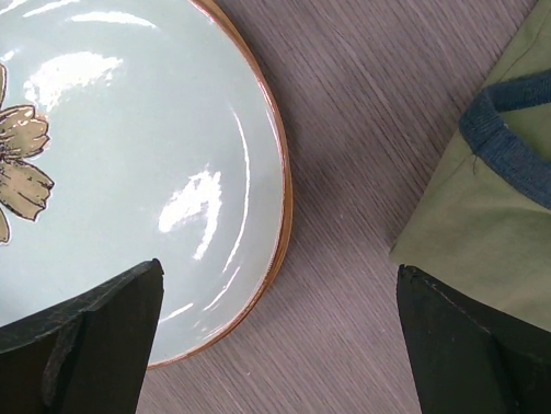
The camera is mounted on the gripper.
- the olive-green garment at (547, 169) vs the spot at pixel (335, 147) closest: The olive-green garment at (547, 169)
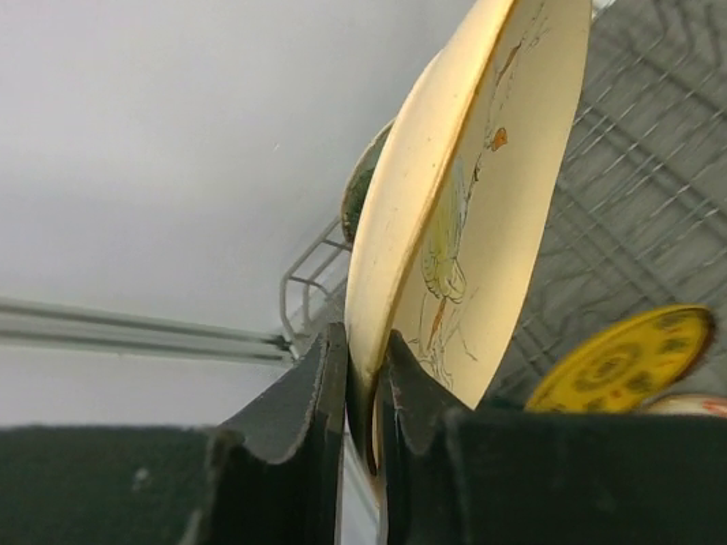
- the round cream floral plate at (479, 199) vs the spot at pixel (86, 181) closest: The round cream floral plate at (479, 199)
